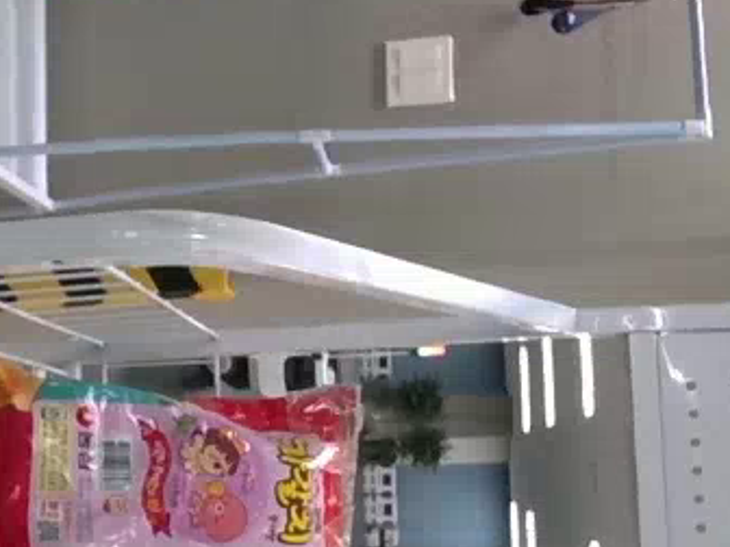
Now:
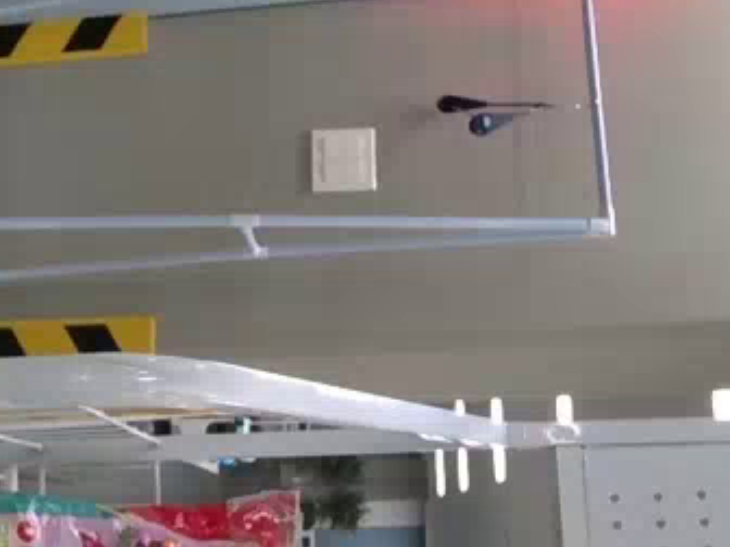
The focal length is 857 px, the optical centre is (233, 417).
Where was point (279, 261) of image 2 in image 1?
[351, 180]
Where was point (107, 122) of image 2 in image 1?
[175, 43]
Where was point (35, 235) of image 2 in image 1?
[106, 161]
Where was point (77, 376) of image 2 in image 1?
[120, 233]
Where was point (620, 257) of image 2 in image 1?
[721, 162]
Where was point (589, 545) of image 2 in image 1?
[663, 435]
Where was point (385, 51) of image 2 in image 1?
out of view
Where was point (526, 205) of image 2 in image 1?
[615, 110]
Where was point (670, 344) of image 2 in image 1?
out of view
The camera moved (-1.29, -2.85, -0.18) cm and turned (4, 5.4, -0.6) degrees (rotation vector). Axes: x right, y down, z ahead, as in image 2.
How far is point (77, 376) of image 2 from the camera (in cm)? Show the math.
Same point in image 1: (120, 233)
Lens distortion: small
Without the rotation = (120, 233) rotated by (-4, -5.4, 0.6) degrees = (40, 291)
Parallax in y = 291 - 376 = -85 px
Pixels from centre = 291 - 417 = -126 px
Depth = (focal length × move down - pixels from centre × move ahead) / parallax = (857 × (-2.85) - (-126) × (-0.18)) / (-85) = (-2442.45 - 22.68) / (-85) = -2465.13 / (-85) = 29.0 cm
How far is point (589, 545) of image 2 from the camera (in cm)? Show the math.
Same point in image 1: (663, 435)
Lens distortion: small
Without the rotation = (663, 435) rotated by (-4, -5.4, 0.6) degrees = (567, 497)
Parallax in y = 497 - 545 = -48 px
Pixels from centre = 497 - 417 = 80 px
Depth = (focal length × move down - pixels from centre × move ahead) / parallax = (857 × (-2.85) - 80 × (-0.18)) / (-48) = (-2442.45 - (-14.4)) / (-48) = -2428.05 / (-48) = 50.6 cm
